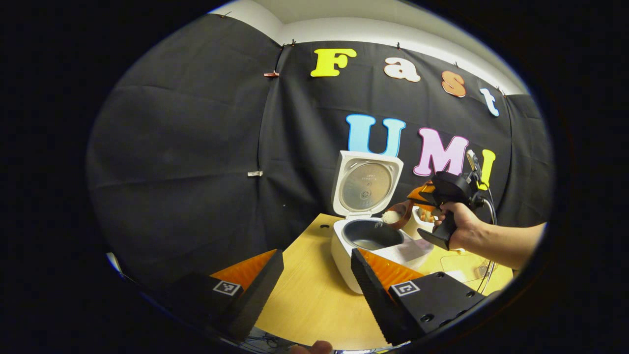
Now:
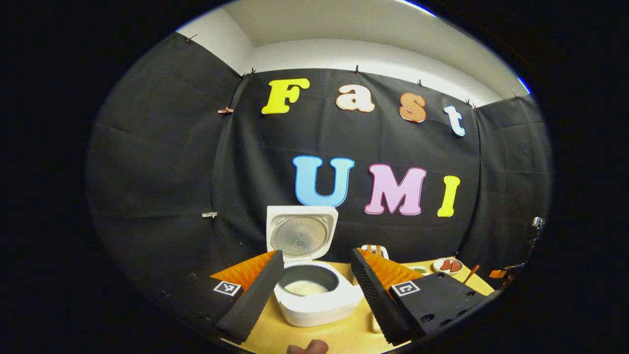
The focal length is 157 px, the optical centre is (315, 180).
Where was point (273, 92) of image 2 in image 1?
[321, 59]
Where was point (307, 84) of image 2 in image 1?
[354, 54]
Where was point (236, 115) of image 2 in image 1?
[283, 78]
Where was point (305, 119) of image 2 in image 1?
[356, 83]
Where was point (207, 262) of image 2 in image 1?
[247, 226]
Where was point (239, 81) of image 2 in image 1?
[280, 50]
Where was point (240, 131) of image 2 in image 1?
[288, 91]
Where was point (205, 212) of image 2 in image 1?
[250, 171]
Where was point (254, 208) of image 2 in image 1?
[304, 166]
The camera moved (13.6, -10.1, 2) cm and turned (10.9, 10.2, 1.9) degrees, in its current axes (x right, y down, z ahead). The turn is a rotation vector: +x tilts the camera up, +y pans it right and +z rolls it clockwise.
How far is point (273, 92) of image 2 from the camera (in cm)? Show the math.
In image 1: (321, 59)
Lens distortion: too large to triangulate
Depth by eye ≈ 86.3 cm
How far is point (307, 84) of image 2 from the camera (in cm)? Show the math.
In image 1: (354, 54)
Lens distortion: too large to triangulate
Depth by eye ≈ 85.4 cm
